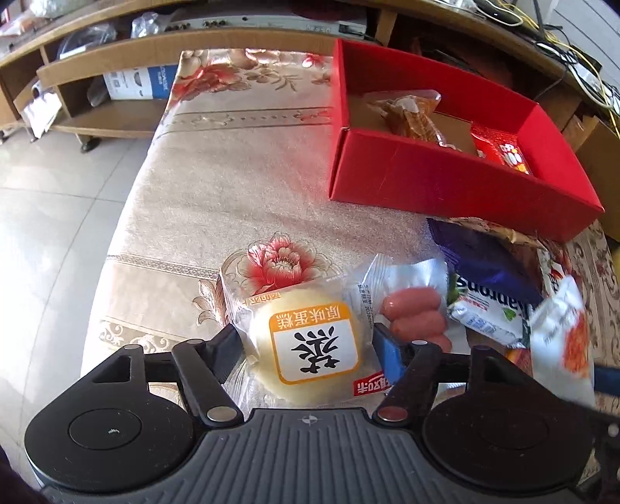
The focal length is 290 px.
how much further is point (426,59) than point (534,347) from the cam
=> Looks like 0.148 m.
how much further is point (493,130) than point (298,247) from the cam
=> Looks like 0.070 m.
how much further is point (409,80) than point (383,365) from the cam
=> Looks like 0.152 m.
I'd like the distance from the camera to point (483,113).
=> Depth: 0.288 m.
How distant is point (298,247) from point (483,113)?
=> Roughly 0.308 m in a straight line.
